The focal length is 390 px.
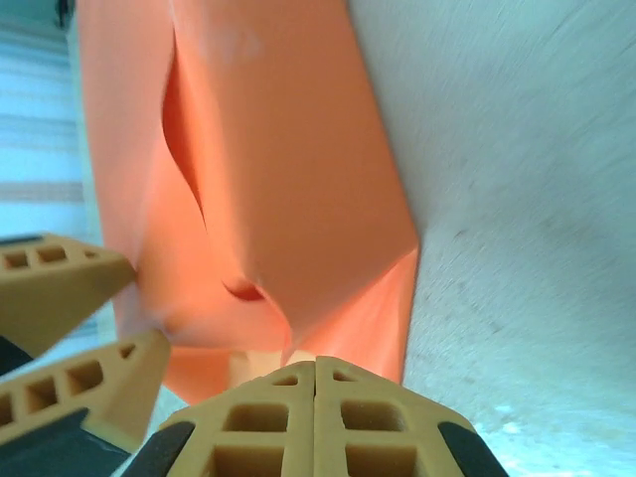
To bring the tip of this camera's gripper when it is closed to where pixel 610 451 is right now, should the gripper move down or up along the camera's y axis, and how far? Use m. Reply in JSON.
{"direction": "down", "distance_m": 0.021}

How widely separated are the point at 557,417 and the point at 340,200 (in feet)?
0.283

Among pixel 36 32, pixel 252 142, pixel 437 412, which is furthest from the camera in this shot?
pixel 36 32

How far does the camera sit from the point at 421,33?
13.3cm

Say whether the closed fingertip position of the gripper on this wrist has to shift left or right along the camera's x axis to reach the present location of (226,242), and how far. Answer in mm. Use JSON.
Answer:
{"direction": "left", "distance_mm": 22}

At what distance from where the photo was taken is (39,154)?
24.15 inches

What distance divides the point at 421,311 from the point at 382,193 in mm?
46

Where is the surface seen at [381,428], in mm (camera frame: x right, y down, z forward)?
(12, 36, 74)

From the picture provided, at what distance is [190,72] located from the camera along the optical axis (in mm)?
102

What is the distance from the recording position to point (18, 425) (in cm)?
11.0

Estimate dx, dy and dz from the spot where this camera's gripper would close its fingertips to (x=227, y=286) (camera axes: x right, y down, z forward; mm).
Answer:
(-23, -21, 7)

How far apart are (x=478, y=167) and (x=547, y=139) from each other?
0.020 meters

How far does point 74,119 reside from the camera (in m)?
0.640

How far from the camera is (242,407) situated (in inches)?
2.82

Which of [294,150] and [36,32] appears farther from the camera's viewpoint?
[36,32]

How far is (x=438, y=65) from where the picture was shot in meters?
0.129

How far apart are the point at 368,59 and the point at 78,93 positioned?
2.119 feet

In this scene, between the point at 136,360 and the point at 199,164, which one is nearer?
the point at 199,164

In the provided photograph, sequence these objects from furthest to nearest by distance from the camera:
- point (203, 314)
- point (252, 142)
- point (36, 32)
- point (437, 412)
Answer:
1. point (36, 32)
2. point (203, 314)
3. point (252, 142)
4. point (437, 412)

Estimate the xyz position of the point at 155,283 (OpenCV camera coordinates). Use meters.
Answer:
(-0.060, 0.018, 0.146)

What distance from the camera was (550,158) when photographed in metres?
0.106

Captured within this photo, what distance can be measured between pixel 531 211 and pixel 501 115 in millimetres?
29

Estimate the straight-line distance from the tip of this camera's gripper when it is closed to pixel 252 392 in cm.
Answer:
2.3

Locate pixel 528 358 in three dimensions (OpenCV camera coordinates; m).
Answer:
(0.062, 0.036, 0.114)

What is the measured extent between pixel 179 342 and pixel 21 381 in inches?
1.91

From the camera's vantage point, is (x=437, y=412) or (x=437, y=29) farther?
(x=437, y=29)

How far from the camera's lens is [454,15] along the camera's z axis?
0.123 metres
